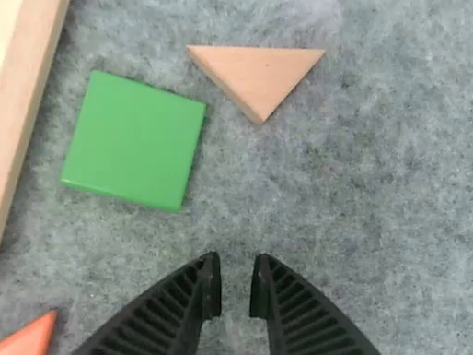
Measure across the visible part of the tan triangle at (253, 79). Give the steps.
Physical size ≈ 2.3 cm
Edge pixels: (252, 121), (255, 47)
Apparent size = √((255 − 252)² + (121 − 47)²) = 74 px
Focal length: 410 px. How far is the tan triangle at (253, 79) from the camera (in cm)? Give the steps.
Depth = focal length × physical size / apparent size = 410 × 2.3 / 74 = 12.7 cm
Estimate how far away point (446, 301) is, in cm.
15.4
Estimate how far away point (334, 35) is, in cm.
14.9
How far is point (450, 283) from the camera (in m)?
0.155
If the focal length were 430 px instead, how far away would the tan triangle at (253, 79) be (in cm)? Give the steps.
Depth = focal length × physical size / apparent size = 430 × 2.3 / 74 = 13.4 cm
